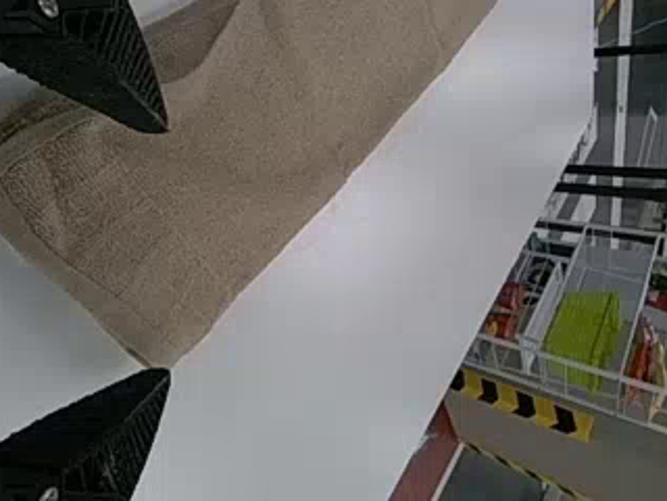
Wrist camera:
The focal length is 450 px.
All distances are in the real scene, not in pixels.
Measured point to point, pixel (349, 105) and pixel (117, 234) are 21.0 centimetres apart.
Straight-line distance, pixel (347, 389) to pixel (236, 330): 17.0 centimetres.
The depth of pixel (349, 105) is 37.1 centimetres.
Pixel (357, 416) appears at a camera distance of 48.4 centimetres.
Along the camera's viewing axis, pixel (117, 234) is 24.7 centimetres out.
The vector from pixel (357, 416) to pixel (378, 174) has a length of 25.6 centimetres.
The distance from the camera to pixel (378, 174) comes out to 43.9 centimetres.
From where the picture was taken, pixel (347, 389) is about 45.9 centimetres away.
